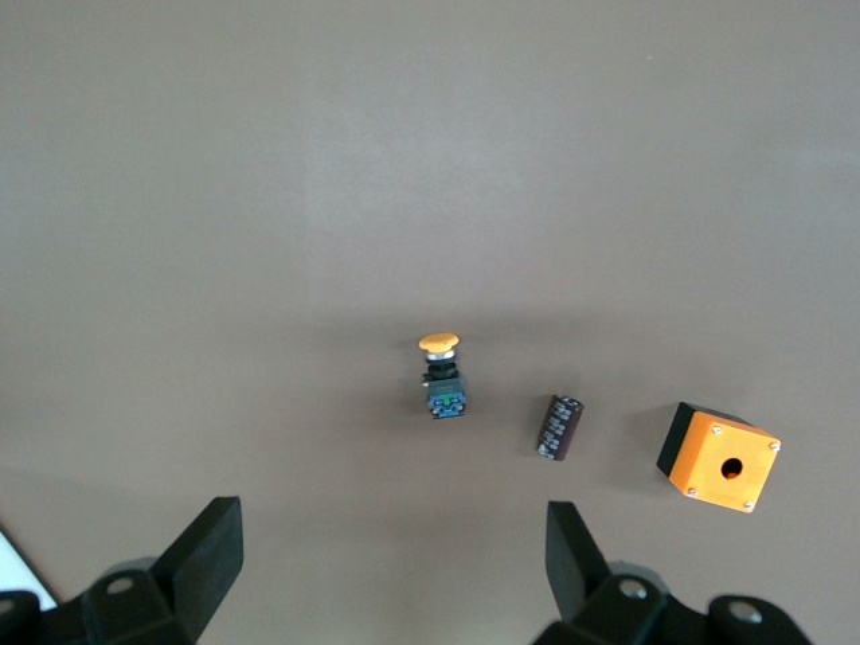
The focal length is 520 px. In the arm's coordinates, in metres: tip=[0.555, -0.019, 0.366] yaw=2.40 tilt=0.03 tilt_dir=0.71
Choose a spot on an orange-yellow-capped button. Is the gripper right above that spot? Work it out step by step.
Orange-yellow-capped button: at (440, 370)
Spot straight below the gripper: (420, 332)
Offset right in the image ≈ 0.020 m
Offset up in the image ≈ -0.035 m
Image right, in the arm's axes = (cos(yaw), sin(yaw)) = (cos(2.40), sin(2.40)) = (-0.737, 0.675)
Image up, in the arm's axes = (-sin(yaw), cos(yaw)) = (-0.675, -0.737)
Move = offset right × image right + offset up × image up = 0.020 × (-0.737, 0.675) + (-0.035) × (-0.675, -0.737) = (0.009, 0.039) m
Goal = tip + move = (0.555, -0.019) + (0.009, 0.039) = (0.564, 0.020) m
Length of the move = √(0.009² + 0.039²) = 0.040 m
Lined up (within 0.02 m)? 0.040 ≥ 0.02, so no
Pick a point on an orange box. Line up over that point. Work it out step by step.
Orange box: at (719, 457)
Spot straight below the gripper: (420, 332)
Offset right in the image ≈ 0.282 m
Offset up in the image ≈ -0.114 m
Image right, in the arm's axes = (cos(yaw), sin(yaw)) = (cos(2.40), sin(2.40)) = (-0.737, 0.675)
Image up, in the arm's axes = (-sin(yaw), cos(yaw)) = (-0.675, -0.737)
Move = offset right × image right + offset up × image up = 0.282 × (-0.737, 0.675) + (-0.114) × (-0.675, -0.737) = (-0.131, 0.274) m
Goal = tip + move = (0.555, -0.019) + (-0.131, 0.274) = (0.424, 0.255) m
Length of the move = √((-0.131)² + 0.274²) = 0.304 m
Lined up before the move (within 0.02 m)? 0.304 ≥ 0.02, so no
